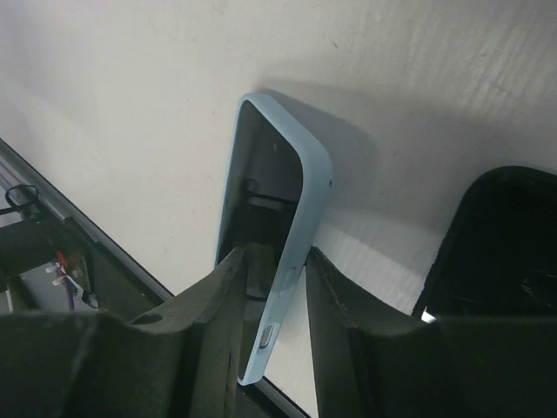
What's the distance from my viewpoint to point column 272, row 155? Approx. 0.138 m.
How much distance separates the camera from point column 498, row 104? Approx. 0.109 m.
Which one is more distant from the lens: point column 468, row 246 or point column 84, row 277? Point column 84, row 277.
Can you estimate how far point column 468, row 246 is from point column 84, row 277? Approx. 0.425 m.
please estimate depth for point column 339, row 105 Approx. 0.143 m.
